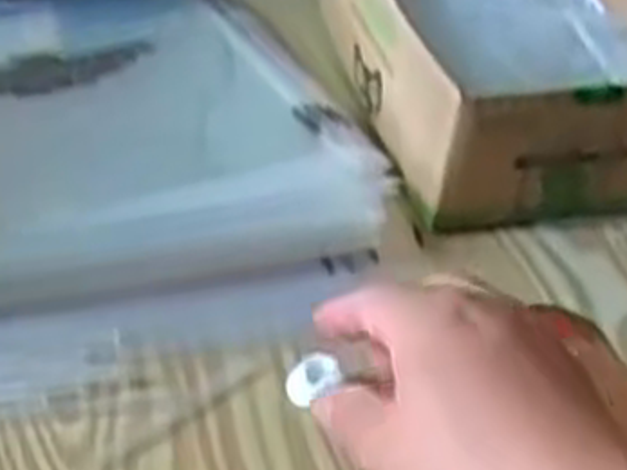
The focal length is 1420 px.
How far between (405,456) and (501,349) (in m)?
0.042

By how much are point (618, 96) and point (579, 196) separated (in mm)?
53

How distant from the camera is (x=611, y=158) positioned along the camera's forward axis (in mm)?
614

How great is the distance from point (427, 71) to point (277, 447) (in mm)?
182

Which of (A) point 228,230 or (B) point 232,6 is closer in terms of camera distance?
(A) point 228,230

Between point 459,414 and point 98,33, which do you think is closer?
point 459,414

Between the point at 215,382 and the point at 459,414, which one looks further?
the point at 215,382

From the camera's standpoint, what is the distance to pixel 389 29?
63.9 cm

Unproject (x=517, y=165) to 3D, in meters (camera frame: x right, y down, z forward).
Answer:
(0.087, -0.030, 0.613)

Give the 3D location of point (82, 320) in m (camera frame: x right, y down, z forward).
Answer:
(-0.090, 0.034, 0.552)

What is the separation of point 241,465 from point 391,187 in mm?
168

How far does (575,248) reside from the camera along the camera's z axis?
627 millimetres

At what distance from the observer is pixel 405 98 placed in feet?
2.066

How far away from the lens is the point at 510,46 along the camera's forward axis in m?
0.657

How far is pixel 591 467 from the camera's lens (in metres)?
0.379

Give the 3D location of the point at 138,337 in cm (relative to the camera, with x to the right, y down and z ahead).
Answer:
(-6.8, 4.0, 55.0)

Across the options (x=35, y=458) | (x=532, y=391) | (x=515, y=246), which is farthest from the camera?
(x=515, y=246)

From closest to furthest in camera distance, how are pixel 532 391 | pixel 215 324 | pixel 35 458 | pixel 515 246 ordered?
pixel 532 391 → pixel 35 458 → pixel 215 324 → pixel 515 246

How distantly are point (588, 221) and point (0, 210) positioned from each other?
259mm

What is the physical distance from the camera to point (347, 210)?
61.5cm

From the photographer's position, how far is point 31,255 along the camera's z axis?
0.590 m

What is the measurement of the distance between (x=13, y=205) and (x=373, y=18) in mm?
185

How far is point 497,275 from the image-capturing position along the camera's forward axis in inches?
23.81
